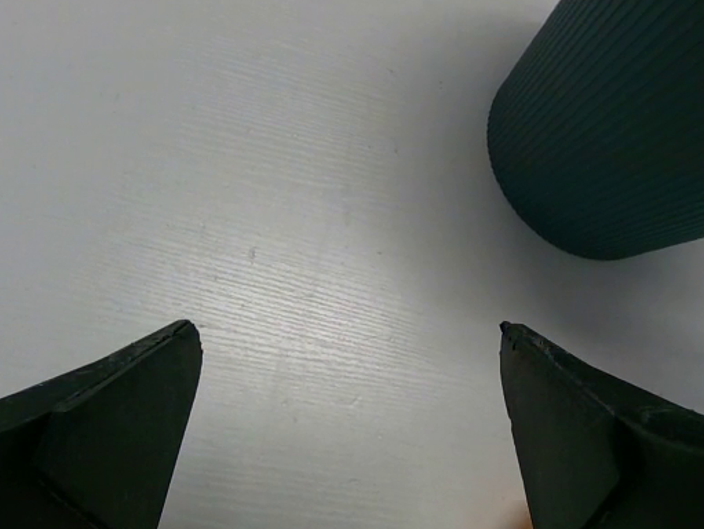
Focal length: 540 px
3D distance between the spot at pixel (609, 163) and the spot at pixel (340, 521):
24.0 centimetres
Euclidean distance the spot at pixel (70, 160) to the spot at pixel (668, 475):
33.4 centimetres
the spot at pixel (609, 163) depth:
27.3 centimetres
